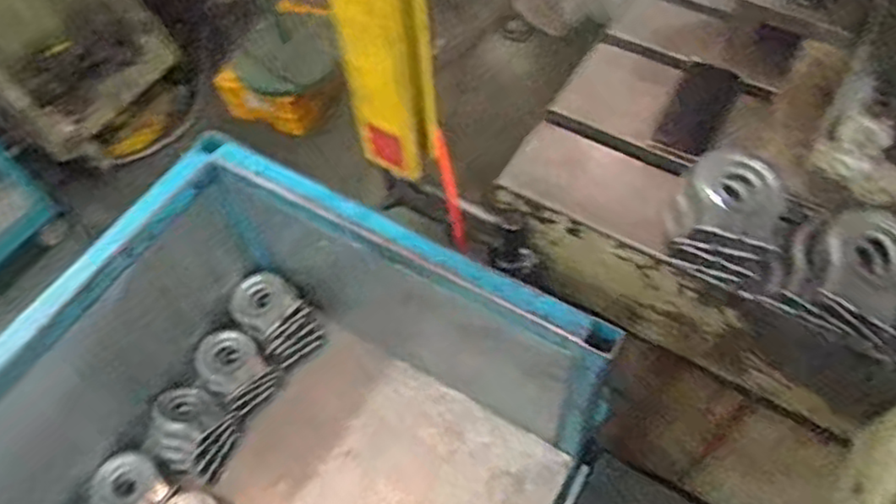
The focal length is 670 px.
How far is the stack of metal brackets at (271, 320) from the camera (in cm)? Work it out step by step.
Opposite edges: (242, 280), (310, 354)
True size: about 17.5 cm
Size in the image = sqrt((310 - 242)^2 + (354 - 280)^2) = 100 px
Distance from the camera = focal length * true size / size in the image = 670 * 17.5 / 100 = 117.2 cm
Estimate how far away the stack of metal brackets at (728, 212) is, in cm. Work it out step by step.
Opposite edges: (739, 151), (715, 270)
True size: about 13.2 cm
Size in the image = sqrt((739 - 715)^2 + (270 - 151)^2) = 121 px
Distance from the camera = focal length * true size / size in the image = 670 * 13.2 / 121 = 73.1 cm
